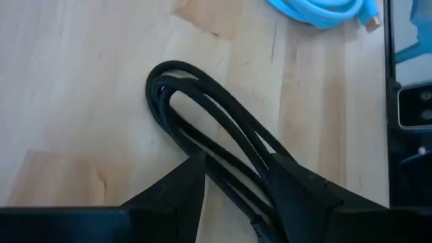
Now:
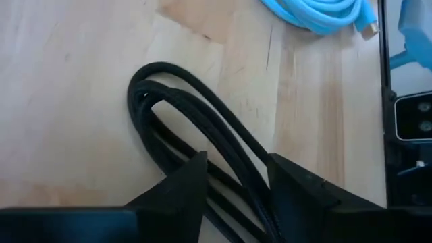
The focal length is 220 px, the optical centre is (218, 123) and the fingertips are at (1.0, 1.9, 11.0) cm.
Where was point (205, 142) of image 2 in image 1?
[215, 126]
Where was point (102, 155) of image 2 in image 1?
[129, 138]
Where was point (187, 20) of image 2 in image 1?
[199, 20]
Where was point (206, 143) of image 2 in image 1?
[216, 127]
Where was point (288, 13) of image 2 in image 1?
[292, 9]
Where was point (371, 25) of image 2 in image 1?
[374, 18]
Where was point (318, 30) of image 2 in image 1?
[320, 24]
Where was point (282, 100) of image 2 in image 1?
[286, 90]
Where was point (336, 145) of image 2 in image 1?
[338, 131]
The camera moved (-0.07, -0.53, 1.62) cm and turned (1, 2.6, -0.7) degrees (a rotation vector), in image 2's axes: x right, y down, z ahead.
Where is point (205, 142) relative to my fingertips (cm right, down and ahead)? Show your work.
Match in image 1: (215, 126)
Lens distortion: small
Without the rotation = (215, 126) rotated by (-1, -2.6, 0.7) degrees = (205, 130)
Parallax in y = 130 - 142 = -12 px
Pixels from centre = 130 - 123 = 7 px
Depth = (focal length * move down - pixels from centre * move ahead) / parallax = (220 * (-0.53) - 7 * 1.62) / (-12) = (-116.6 - 11.34) / (-12) = -127.94 / (-12) = 10.7 cm
Right of the camera = (x - centre x) * depth / focal length = (205 - 218) * 10.7 / 220 = -0.6 cm
Down from the camera = (y - centre y) * depth / focal length = (142 - 123) * 10.7 / 220 = 0.9 cm
Offset = (right, down, depth) - fingertips = (-0.6, 0.9, 10.7) - (1.0, 1.9, 11.0) = (-1.6, -1.0, -0.3) cm
Between the fingers? maybe
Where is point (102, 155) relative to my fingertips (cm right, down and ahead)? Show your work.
Match in image 1: (129, 138)
Lens distortion: small
Without the rotation = (129, 138) rotated by (-1, -2.6, 0.7) degrees = (117, 141)
Parallax in x = 117 - 102 = 15 px
Pixels from centre = 117 - 218 = -101 px
Depth = (focal length * move right - pixels from centre * move ahead) / parallax = (220 * (-0.07) - (-101) * 1.62) / 15 = (-15.4 - (-163.62)) / 15 = 148.22 / 15 = 9.9 cm
Right of the camera = (x - centre x) * depth / focal length = (102 - 218) * 9.9 / 220 = -5.2 cm
Down from the camera = (y - centre y) * depth / focal length = (155 - 123) * 9.9 / 220 = 1.4 cm
Offset = (right, down, depth) - fingertips = (-5.2, 1.4, 9.9) - (1.0, 1.9, 11.0) = (-6.2, -0.5, -1.1) cm
Between the fingers? no
